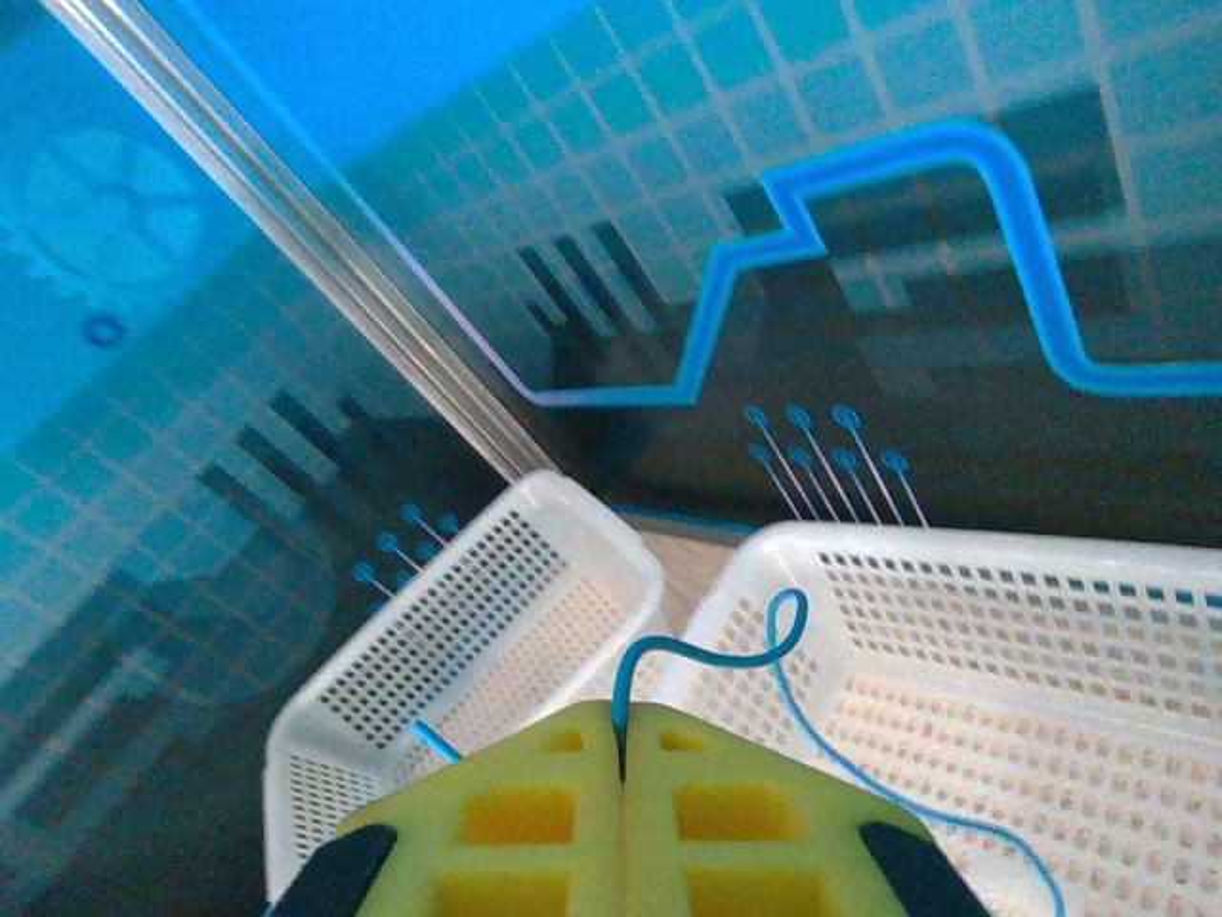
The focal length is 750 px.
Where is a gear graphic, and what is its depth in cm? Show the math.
Pixel: (104, 218)
Endpoints: (87, 299), (117, 132)
Size in the image = √((117 − 87)² + (299 − 132)²) = 170 px
Real size ≈ 13.2 cm
Depth = focal length × real size / size in the image = 750 × 13.2 / 170 = 58.2 cm
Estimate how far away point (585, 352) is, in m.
0.59
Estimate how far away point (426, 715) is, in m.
0.70
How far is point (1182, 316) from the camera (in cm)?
30.3
